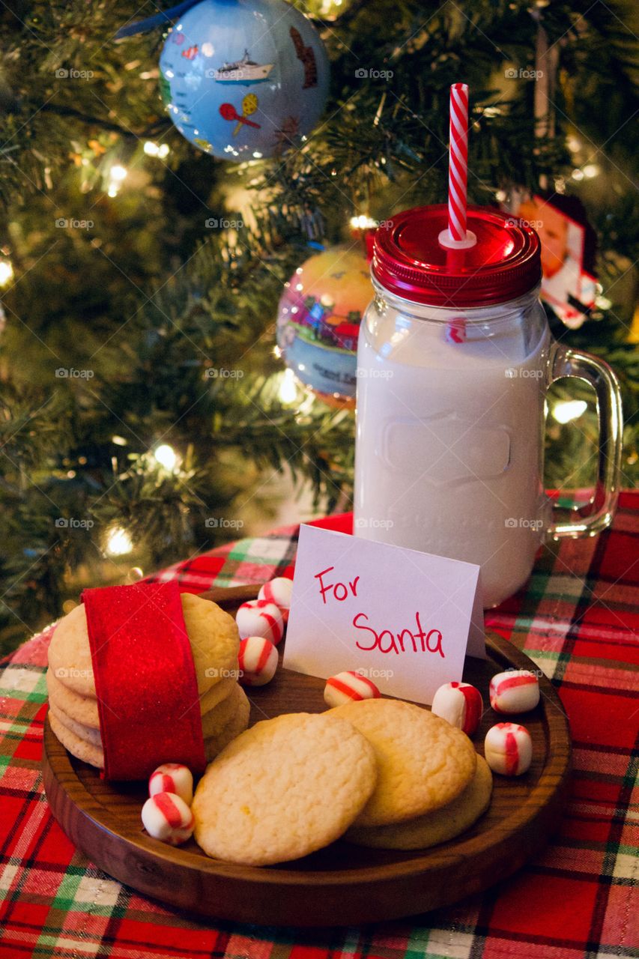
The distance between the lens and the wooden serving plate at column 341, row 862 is 61.1 cm.
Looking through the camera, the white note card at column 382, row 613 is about 70.5 cm away.
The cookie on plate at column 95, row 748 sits 64.4 cm from the camera.
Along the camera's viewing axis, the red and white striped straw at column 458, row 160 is 71.9 cm out.
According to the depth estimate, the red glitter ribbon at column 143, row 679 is 62.3 cm from the camera.
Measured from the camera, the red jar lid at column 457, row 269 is 71.2 cm away.
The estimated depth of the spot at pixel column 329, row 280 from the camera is 85.4 cm.
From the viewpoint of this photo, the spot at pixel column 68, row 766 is 65.3 cm away.
